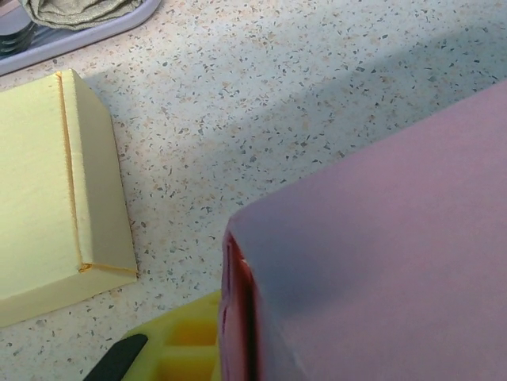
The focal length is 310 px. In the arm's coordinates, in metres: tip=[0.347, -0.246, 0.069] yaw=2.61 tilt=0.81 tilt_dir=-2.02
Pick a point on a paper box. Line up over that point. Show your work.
Paper box: pixel (67, 252)
Going straight down, the gripper lands at: (268, 301)
Gap right in the image ≈ -0.078 m
Gap up in the image ≈ 0.018 m
Image right, in the arm's axes = (cos(yaw), sin(yaw)) = (cos(2.61), sin(2.61)) = (-0.862, 0.507)
Image up, in the arm's axes = (-sin(yaw), cos(yaw)) = (-0.507, -0.862)
Move = gap right · image right + gap up · image up = -0.078 · (-0.862, 0.507) + 0.018 · (-0.507, -0.862) = (0.058, -0.055) m
Goal = tip + move = (0.347, -0.246) + (0.058, -0.055) = (0.405, -0.301) m
Distance to move = √(0.058² + (-0.055)²) = 0.080 m
Already lined up (within 0.02 m)? 0.080 ≥ 0.02, so no
